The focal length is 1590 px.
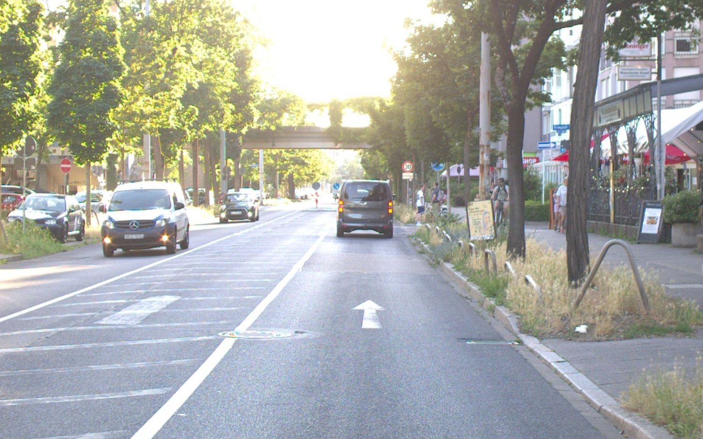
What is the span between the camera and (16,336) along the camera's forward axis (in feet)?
54.9

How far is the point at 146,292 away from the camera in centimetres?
2410

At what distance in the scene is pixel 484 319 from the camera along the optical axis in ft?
65.5

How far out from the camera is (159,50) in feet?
215

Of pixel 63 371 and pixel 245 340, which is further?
pixel 245 340

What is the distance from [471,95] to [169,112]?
90.5ft

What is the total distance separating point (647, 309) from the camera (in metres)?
17.9

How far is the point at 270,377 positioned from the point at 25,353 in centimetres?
279

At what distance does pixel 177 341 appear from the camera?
16214 mm

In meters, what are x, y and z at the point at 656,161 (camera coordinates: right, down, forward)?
(7.55, -1.42, 39.29)

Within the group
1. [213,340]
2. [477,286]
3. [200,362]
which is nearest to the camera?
[200,362]

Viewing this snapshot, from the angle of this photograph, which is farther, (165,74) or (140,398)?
(165,74)

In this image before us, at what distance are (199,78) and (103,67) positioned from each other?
22.6 metres

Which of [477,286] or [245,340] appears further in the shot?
[477,286]

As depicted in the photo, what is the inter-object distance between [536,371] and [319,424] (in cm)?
386

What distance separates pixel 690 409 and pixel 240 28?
61.8 m

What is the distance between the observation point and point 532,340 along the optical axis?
17255 mm

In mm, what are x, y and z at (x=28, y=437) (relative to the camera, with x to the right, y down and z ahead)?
(-1970, 1323, 9747)

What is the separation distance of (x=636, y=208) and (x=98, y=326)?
25.6m

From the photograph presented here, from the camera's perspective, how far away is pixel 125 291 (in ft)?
79.3

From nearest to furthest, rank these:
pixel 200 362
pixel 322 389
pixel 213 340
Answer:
pixel 322 389 < pixel 200 362 < pixel 213 340

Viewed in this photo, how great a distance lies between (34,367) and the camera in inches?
545

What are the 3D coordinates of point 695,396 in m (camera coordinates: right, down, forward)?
(2.28, 1.17, 10.53)
